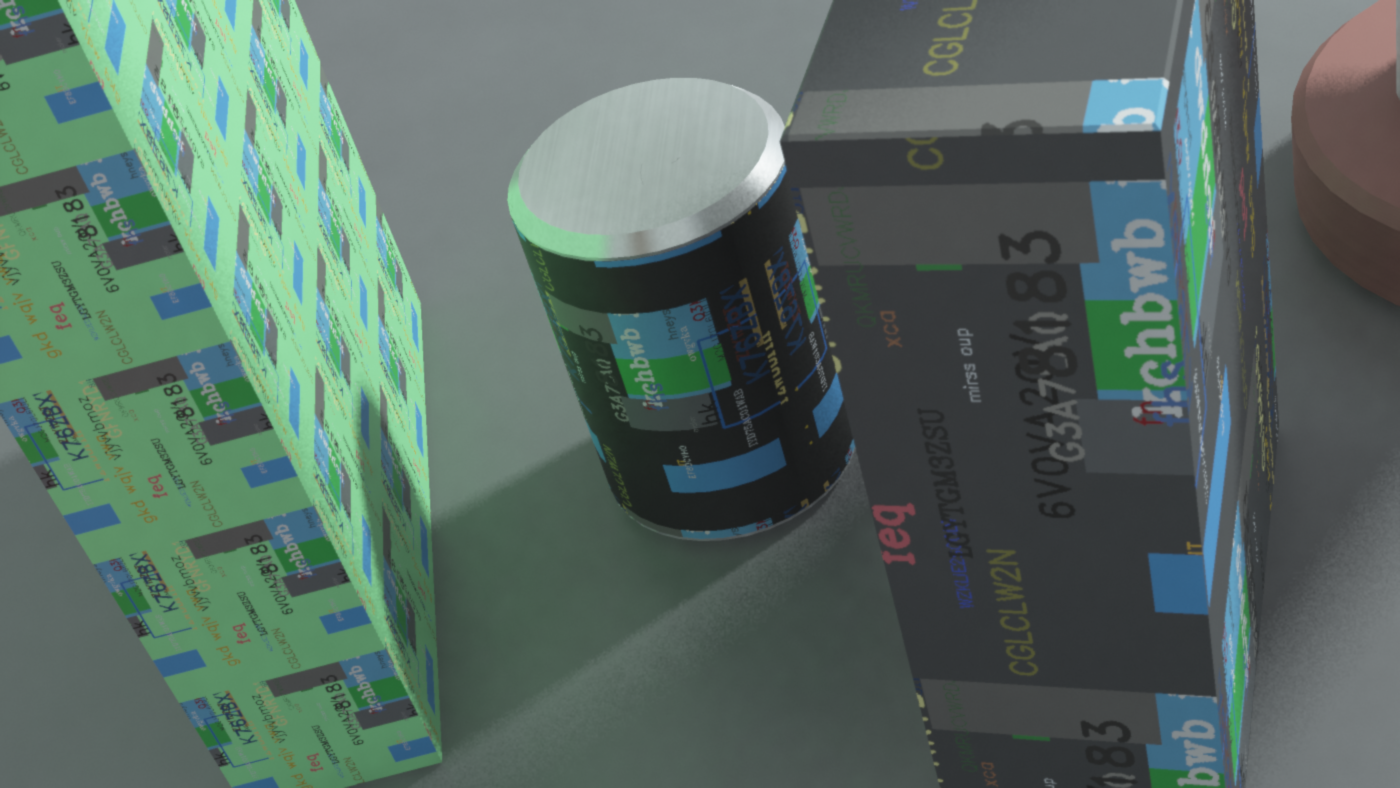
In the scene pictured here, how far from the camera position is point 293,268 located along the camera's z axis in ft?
1.695

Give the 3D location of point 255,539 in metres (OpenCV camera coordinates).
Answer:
(-0.103, 0.034, 0.478)

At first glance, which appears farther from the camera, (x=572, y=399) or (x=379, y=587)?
(x=572, y=399)

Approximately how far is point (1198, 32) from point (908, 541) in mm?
111

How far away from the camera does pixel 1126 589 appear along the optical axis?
39.6cm

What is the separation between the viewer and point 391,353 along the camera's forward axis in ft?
2.014

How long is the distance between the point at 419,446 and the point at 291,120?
0.111 meters

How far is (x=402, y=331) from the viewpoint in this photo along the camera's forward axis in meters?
0.641

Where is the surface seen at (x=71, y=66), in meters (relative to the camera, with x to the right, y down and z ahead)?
(-0.120, -0.063, 0.393)

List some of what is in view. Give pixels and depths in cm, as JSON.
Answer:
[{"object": "can", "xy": [685, 306], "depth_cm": 51.3}]

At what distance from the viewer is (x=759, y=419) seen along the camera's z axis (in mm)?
542

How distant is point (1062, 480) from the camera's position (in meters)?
0.380

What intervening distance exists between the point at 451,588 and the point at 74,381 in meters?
0.167

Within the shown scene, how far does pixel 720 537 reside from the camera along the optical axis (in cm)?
56.7

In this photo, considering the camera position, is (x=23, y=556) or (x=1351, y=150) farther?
(x=23, y=556)

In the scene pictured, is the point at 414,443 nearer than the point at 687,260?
No

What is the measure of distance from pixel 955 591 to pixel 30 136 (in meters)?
0.203

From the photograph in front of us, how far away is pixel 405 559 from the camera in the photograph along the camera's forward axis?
557mm
